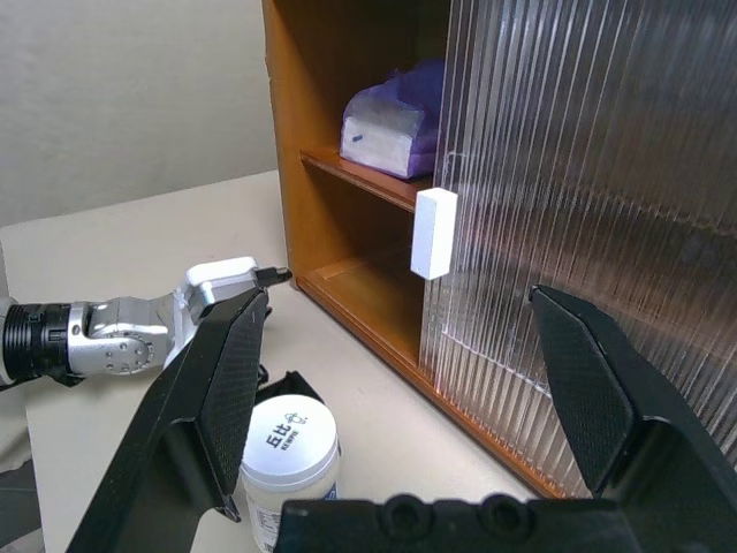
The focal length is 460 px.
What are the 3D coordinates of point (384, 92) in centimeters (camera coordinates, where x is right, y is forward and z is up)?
(1.6, 34.0, 13.7)

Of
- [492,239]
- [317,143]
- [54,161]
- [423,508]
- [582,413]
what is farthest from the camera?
[54,161]

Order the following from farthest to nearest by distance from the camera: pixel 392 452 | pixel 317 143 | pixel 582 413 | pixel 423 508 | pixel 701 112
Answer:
pixel 317 143 > pixel 392 452 > pixel 701 112 > pixel 582 413 > pixel 423 508

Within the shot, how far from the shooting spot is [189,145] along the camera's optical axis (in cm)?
93.7

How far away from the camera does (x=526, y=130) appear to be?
0.215 metres

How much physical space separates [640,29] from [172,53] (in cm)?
89.1

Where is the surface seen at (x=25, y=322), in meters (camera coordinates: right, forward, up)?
(-0.232, 0.309, -0.032)

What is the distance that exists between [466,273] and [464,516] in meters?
0.220

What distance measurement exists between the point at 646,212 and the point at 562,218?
0.121 feet

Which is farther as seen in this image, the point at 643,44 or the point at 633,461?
the point at 643,44

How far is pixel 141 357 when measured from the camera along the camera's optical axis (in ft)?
1.103

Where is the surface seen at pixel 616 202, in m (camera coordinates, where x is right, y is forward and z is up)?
(0.109, 0.194, 0.032)

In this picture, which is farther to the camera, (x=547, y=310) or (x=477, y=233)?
(x=477, y=233)

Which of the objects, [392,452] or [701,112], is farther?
[392,452]

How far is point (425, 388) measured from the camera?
33.5 cm

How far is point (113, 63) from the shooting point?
82.3 cm

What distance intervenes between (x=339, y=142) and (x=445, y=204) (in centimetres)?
19.2

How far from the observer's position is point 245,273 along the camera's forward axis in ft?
0.928

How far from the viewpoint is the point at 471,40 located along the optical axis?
222mm

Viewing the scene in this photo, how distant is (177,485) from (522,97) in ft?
0.691

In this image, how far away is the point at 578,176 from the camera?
0.203 metres

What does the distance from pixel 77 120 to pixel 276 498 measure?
2.912 feet

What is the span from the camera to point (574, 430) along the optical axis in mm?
85
